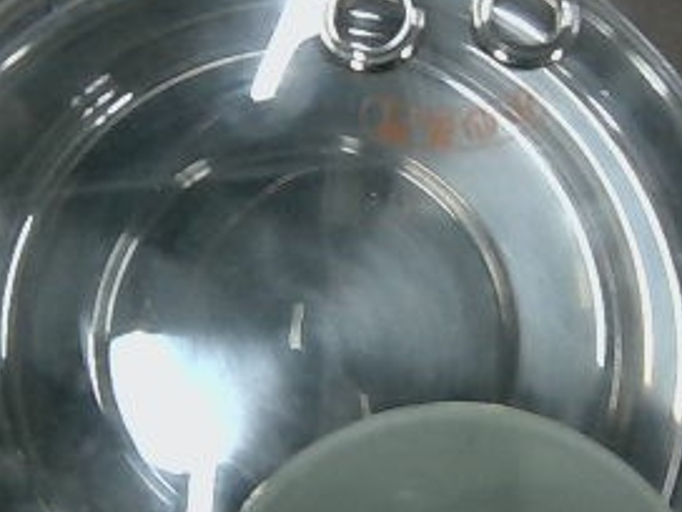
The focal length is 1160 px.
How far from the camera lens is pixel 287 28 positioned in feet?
0.708

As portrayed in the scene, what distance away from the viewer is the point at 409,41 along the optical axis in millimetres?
220

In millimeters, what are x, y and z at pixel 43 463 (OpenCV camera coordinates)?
(-59, 41, 233)

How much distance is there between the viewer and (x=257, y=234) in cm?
23.9

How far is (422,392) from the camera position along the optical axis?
0.256m

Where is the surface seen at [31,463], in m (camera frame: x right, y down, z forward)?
(-0.061, 0.041, 0.232)

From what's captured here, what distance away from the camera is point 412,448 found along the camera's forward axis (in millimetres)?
158

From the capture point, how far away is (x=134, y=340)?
0.775ft

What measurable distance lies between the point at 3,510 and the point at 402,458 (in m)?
0.105

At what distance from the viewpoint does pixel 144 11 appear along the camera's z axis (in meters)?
0.208

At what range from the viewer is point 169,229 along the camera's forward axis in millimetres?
233

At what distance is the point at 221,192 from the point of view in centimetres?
23.3

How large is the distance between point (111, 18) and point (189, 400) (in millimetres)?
79

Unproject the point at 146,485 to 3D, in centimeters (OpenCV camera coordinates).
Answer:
(-3.9, 4.6, 23.7)
